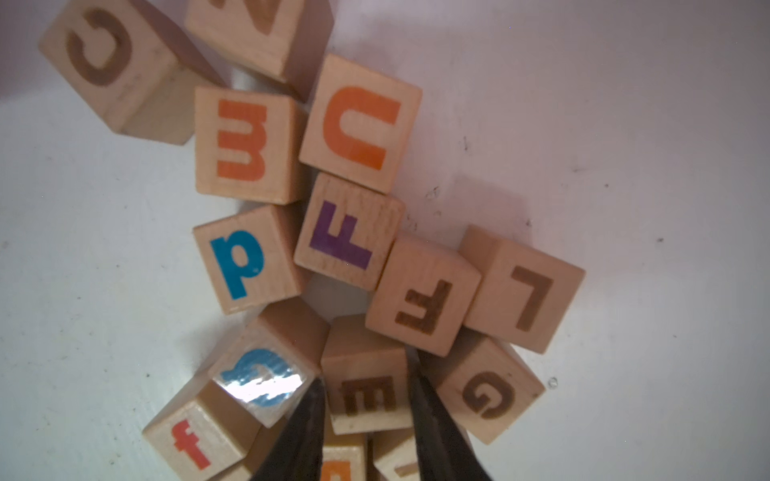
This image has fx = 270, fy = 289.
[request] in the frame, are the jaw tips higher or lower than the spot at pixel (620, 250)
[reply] lower
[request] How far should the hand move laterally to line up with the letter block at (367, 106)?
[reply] 0.1 inches left
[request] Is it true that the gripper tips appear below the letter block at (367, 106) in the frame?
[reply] yes
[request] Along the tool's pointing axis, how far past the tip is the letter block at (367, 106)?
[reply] ~1.0 inches
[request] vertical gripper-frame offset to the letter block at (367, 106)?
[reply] 3.4 inches up
